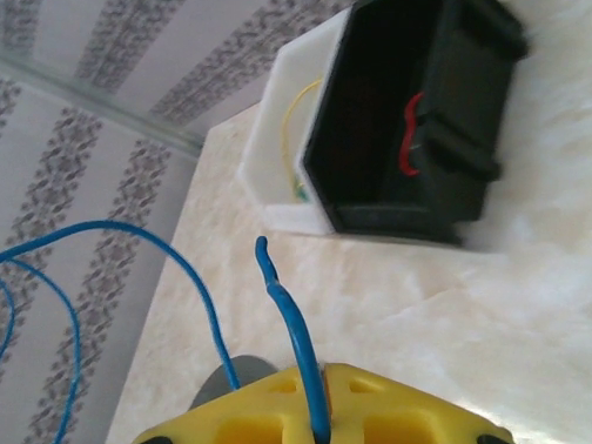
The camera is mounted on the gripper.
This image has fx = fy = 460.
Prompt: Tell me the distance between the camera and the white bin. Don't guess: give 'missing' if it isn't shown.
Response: 462 millimetres

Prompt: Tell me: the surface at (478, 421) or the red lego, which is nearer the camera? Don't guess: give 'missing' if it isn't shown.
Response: missing

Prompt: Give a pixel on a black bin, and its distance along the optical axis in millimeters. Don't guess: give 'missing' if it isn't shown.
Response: (466, 102), 274 millimetres

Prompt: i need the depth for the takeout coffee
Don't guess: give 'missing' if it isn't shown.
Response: missing

